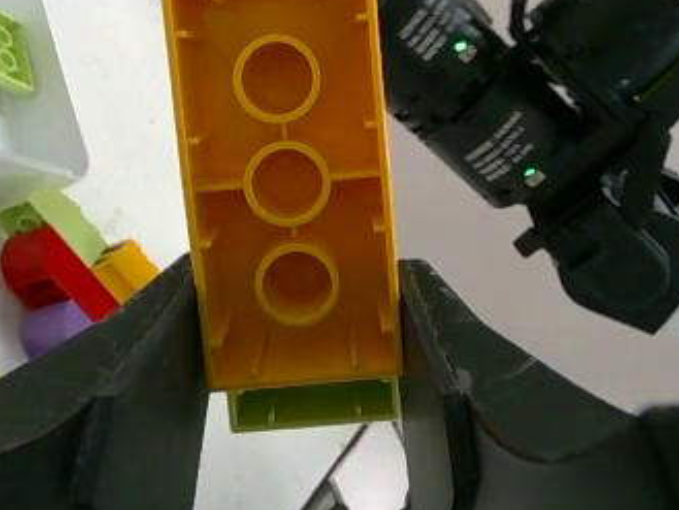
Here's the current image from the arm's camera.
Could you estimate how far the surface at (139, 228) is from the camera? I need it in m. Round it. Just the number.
0.54
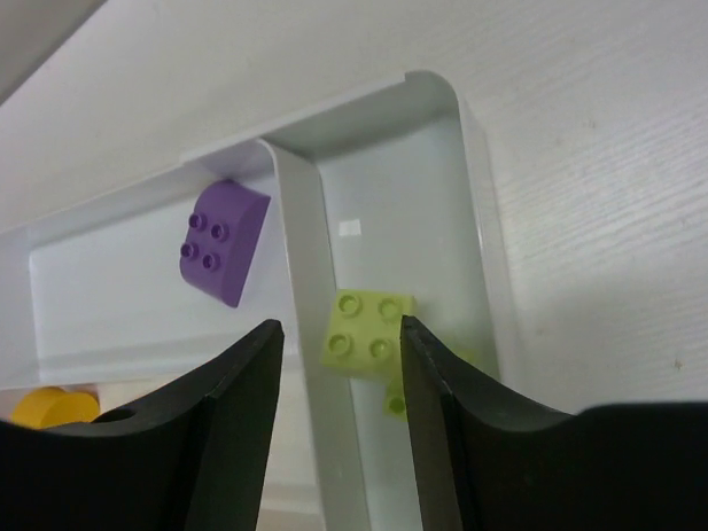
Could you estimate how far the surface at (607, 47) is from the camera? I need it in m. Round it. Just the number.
0.18
